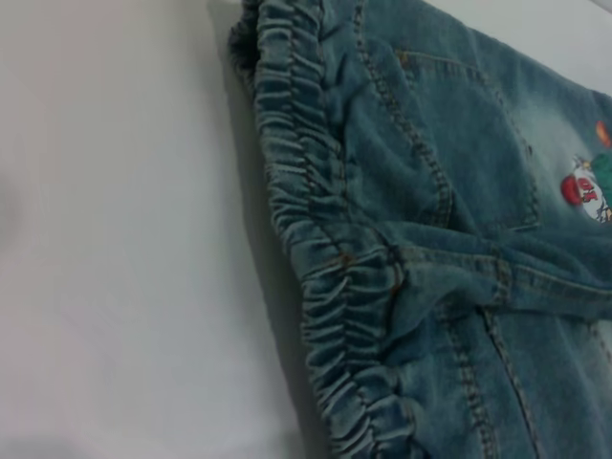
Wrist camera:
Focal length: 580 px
- Of the point at (282, 346) and the point at (574, 67), which sits deeper in the scene?
A. the point at (282, 346) B. the point at (574, 67)
- B
- Of the point at (196, 306) and the point at (566, 15), which sits deeper in the scene?
A. the point at (566, 15) B. the point at (196, 306)
- A
- Of the point at (234, 20) and the point at (216, 278), which sits deeper in the scene?
A. the point at (216, 278) B. the point at (234, 20)
- B
- What's the camera's distance to the point at (132, 139)?
A. 24 centimetres B. 38 centimetres
- A
- Next, the distance between the point at (196, 306) and the point at (566, 15).
A. 242 centimetres B. 117 centimetres C. 57 centimetres
- C
- I'm wondering how far the point at (574, 67) is from the point at (234, 20).
A. 76 centimetres B. 43 centimetres
- B
